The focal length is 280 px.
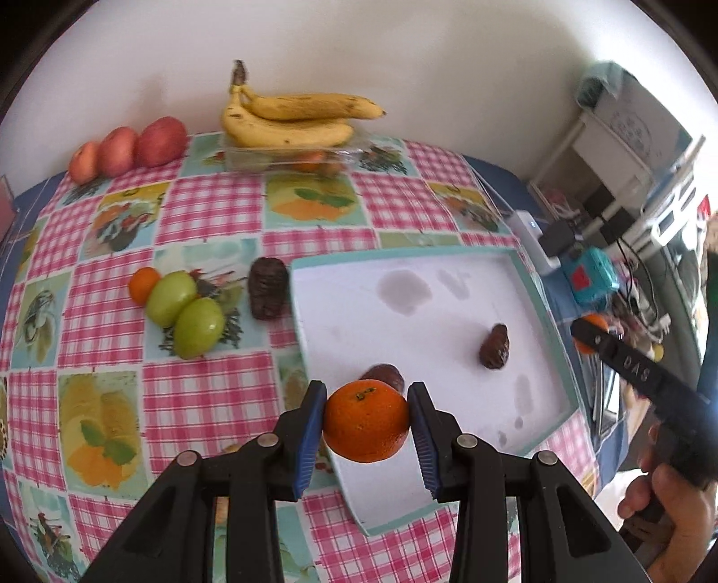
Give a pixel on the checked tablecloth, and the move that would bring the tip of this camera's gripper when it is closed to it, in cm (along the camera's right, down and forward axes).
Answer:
(188,395), offset (-14.2, 3.0, 5.4)

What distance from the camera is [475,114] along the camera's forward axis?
1.312ft

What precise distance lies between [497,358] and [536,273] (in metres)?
0.209

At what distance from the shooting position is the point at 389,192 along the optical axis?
0.344 meters

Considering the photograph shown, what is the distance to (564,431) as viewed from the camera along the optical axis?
0.262 m

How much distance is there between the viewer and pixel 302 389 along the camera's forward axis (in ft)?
0.706

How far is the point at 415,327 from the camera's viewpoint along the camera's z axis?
10.38 inches

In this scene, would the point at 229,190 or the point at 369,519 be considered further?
the point at 229,190

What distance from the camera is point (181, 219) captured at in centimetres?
24.2

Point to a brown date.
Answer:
(386, 376)

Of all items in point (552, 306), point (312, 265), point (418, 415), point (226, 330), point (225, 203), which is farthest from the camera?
point (552, 306)

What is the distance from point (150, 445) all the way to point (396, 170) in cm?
45.9

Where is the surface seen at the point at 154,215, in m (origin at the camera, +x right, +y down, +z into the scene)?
(-0.242, -0.115, 0.235)

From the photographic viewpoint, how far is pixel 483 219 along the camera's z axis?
1.234 feet

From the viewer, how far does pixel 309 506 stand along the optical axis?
0.174 metres

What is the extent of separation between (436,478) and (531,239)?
1.434ft

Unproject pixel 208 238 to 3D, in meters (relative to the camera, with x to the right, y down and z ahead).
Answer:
(-0.159, -0.079, 0.242)

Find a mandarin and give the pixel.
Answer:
[366, 420]

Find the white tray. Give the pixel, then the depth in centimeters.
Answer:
(449,332), 27.2 centimeters

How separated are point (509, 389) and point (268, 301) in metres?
0.259

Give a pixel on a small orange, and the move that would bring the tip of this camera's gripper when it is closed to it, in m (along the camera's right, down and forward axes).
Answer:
[143, 284], offset (-0.191, -0.062, 0.052)
